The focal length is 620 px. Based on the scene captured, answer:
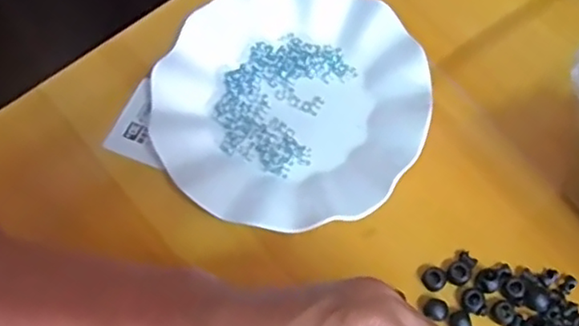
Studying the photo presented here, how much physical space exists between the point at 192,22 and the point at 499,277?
277 millimetres

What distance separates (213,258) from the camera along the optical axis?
409mm

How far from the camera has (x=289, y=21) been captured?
470 millimetres

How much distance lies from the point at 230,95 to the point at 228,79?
0.013 meters

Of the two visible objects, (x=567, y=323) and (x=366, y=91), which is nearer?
(x=567, y=323)

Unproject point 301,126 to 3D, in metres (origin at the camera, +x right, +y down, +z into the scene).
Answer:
(0.010, -0.025, 0.443)

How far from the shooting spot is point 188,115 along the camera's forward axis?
0.452 metres

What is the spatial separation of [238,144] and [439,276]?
0.164m

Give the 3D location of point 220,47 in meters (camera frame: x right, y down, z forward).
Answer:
(-0.046, -0.080, 0.468)

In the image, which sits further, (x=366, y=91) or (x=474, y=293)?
(x=366, y=91)

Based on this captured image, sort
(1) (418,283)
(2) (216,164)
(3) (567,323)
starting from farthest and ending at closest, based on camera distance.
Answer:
(2) (216,164), (1) (418,283), (3) (567,323)

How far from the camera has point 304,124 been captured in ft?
1.455

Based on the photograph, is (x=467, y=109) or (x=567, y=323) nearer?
(x=567, y=323)

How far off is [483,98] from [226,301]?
0.259 meters

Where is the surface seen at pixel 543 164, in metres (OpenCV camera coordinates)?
(0.174, -0.001, 0.408)

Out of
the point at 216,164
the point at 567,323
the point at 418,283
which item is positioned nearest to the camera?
the point at 567,323

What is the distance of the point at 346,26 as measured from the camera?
0.459 metres

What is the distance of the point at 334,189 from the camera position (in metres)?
0.415

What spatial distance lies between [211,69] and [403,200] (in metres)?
0.164

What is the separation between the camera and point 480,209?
403 mm

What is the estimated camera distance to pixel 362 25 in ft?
1.484

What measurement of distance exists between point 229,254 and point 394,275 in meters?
0.107

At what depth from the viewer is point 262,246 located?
1.340 ft
